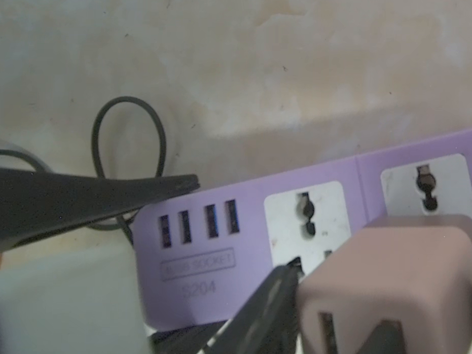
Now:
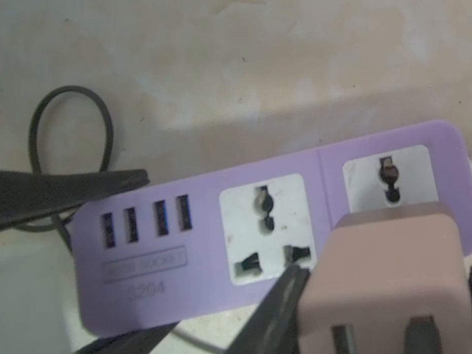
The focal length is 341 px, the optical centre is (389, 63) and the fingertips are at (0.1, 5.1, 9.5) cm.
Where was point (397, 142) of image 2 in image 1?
[433, 150]
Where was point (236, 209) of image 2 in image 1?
[280, 214]
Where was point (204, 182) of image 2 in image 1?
[250, 188]
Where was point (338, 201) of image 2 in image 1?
[376, 208]
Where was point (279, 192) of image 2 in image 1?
[320, 199]
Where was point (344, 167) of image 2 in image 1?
[382, 175]
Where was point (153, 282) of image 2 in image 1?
[205, 281]
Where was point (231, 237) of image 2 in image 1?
[275, 241]
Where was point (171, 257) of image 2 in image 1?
[220, 258]
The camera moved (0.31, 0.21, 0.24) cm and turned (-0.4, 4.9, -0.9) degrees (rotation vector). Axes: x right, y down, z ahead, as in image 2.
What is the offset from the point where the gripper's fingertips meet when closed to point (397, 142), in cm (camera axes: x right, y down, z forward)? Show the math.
Match in image 1: (433, 150)
Lens distortion: small
Corrected for the turn = (433, 150) rotated by (0.4, -4.9, 0.9) degrees = (402, 147)
Parallax in x = 402 - 397 = 5 px, too small to triangulate
Depth by eye ~ 12.2 cm
Right of the camera ~ 0.3 cm
Down from the camera ~ 2.6 cm
From the fingertips = (right, down, depth) - fingertips = (0.3, 2.6, 12.2) - (0.1, 5.1, 9.5) = (0.2, -2.5, 2.7) cm
Is that point where the fingertips would close? no
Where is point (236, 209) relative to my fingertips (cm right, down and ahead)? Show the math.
Match in image 1: (280, 214)
Lens distortion: small
Corrected for the turn = (280, 214) rotated by (0.4, -4.9, 0.9) degrees = (245, 214)
Parallax in x = 245 - 236 = 9 px, too small to triangulate
Depth by eye ~ 12.5 cm
Right of the camera ~ -5.6 cm
Down from the camera ~ 5.0 cm
From the fingertips = (right, down, depth) - fingertips = (-5.6, 5.0, 12.5) - (0.1, 5.1, 9.5) = (-5.7, -0.1, 3.0) cm
Is that point where the fingertips would close? no
